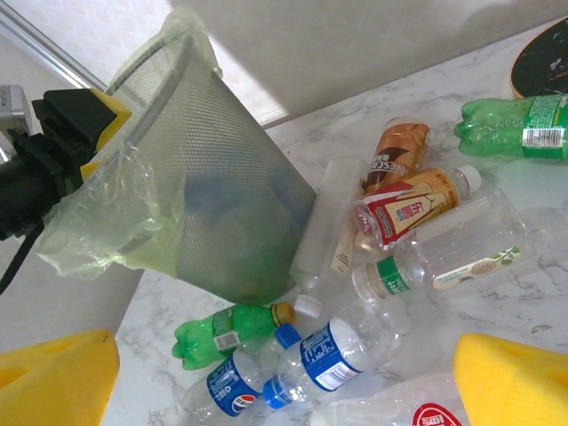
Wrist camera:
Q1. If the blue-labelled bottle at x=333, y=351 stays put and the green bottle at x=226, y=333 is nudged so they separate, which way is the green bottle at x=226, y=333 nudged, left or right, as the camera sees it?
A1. Left.

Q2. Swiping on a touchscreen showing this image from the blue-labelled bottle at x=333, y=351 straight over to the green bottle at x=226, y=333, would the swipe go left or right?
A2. Left.

